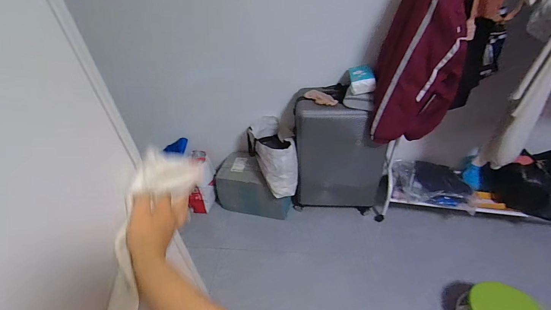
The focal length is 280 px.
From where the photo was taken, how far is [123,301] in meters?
0.364

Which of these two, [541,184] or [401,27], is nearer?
[401,27]

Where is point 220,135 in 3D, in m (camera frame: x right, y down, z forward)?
(-0.387, -0.135, 1.973)

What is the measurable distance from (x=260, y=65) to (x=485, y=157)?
1394 mm

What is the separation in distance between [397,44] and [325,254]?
1.432 meters

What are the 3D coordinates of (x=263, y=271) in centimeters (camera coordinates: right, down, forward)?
(-8.5, 84.8, 204.2)

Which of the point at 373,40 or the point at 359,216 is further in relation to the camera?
the point at 359,216

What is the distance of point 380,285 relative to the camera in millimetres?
1761

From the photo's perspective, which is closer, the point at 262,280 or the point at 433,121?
the point at 433,121

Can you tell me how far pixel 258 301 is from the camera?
6.633 feet

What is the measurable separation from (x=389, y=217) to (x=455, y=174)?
0.479 m

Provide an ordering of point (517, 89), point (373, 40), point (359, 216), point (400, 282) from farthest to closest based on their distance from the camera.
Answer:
1. point (359, 216)
2. point (400, 282)
3. point (373, 40)
4. point (517, 89)

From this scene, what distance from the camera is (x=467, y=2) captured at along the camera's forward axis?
3.290 ft

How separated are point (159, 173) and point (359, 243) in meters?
1.774

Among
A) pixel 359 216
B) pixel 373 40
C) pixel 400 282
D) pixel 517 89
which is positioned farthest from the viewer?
pixel 359 216

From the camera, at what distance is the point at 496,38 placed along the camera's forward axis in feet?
3.825

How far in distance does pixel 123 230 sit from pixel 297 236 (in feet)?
5.677

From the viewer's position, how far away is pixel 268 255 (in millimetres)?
2039

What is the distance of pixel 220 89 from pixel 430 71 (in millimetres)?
1311

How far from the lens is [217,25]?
5.880ft

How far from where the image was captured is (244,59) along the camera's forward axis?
1.868m

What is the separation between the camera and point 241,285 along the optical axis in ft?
6.672

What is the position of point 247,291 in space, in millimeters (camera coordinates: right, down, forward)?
(-203, 990, 2032)
